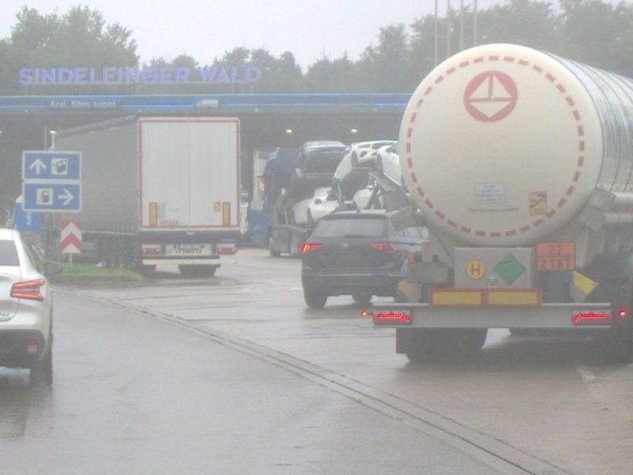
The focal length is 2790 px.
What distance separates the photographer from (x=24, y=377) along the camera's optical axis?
25.0m

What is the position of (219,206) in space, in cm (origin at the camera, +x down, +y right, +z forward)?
(-74, -237, 6839)

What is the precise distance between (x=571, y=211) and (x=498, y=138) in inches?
40.3

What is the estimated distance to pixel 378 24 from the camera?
93.0ft

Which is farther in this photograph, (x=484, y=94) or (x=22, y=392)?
(x=484, y=94)

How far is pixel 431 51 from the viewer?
28.5 meters

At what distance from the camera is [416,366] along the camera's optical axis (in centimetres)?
2808

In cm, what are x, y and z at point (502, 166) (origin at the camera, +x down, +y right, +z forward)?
(-71, 186, 2817)

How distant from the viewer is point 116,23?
2782 inches

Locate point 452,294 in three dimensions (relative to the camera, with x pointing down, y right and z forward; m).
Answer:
(0.56, 1.35, 27.81)

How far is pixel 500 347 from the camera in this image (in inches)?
1102

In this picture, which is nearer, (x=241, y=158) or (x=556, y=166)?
(x=556, y=166)

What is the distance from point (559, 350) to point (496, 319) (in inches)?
27.7

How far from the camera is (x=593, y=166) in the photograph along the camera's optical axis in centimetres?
2814

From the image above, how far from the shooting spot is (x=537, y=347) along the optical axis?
2803 centimetres

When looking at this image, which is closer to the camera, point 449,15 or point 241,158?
point 449,15

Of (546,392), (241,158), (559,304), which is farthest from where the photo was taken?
(241,158)

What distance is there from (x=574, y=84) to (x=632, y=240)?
3.68 meters

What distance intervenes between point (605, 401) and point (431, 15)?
6169mm

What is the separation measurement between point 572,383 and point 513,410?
5.47 meters

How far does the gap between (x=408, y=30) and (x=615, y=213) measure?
2.77m

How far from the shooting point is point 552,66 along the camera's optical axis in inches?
1106

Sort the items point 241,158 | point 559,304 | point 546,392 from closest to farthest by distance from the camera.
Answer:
point 546,392
point 559,304
point 241,158
